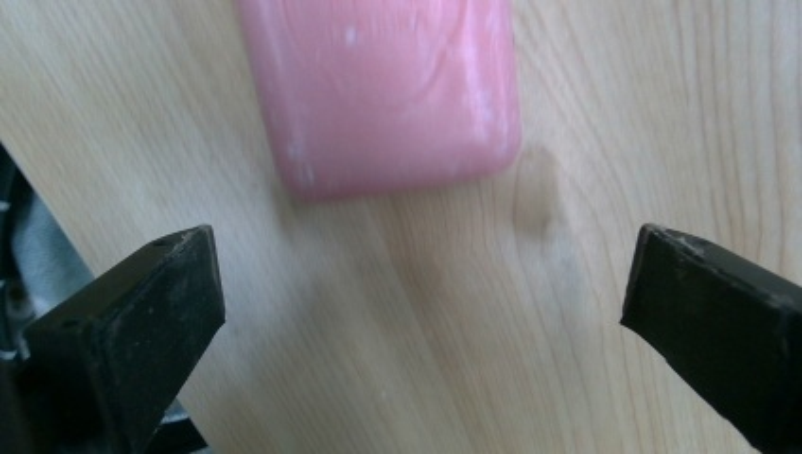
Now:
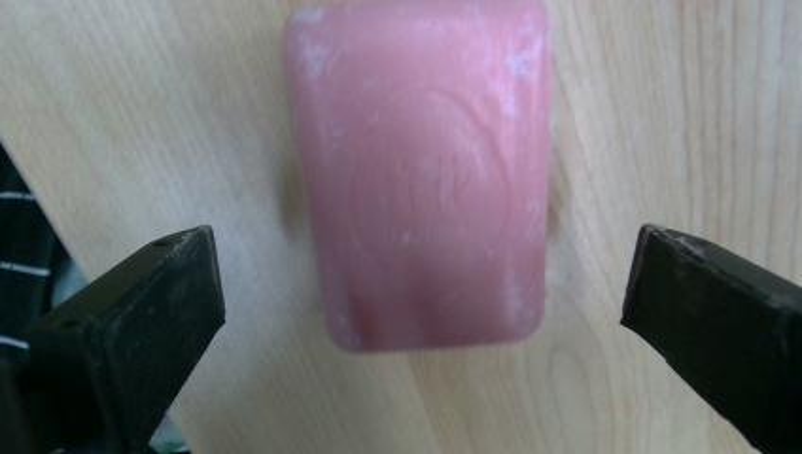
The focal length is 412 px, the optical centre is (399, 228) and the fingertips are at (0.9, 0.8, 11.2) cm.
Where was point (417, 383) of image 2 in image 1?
[399, 276]
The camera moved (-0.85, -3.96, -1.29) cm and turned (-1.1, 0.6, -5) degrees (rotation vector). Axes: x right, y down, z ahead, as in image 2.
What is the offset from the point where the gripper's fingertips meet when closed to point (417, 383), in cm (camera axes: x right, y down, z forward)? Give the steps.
Same point in image 1: (399, 276)
Lens distortion: small
Without the rotation = (399, 276) rotated by (1.1, -0.6, 5) degrees = (391, 268)
Disparity in y = 268 - 383 = -115 px
Pixels from centre = 268 - 228 = 40 px
Depth = (focal length × move down - pixels from centre × move ahead) / disparity = (412 × (-3.96) - 40 × (-1.29)) / (-115) = (-1631.52 - (-51.6)) / (-115) = -1579.92 / (-115) = 13.7 cm
Right of the camera = (x - centre x) × depth / focal length = (417 - 399) × 13.7 / 412 = 0.6 cm
Down from the camera = (y - centre y) × depth / focal length = (383 - 228) × 13.7 / 412 = 5.2 cm
From the fingertips = (right, down, depth) - fingertips = (0.6, 5.2, 13.7) - (0.9, 0.8, 11.2) = (-0.3, 4.4, 2.5) cm
Is that point where the fingertips would close? no
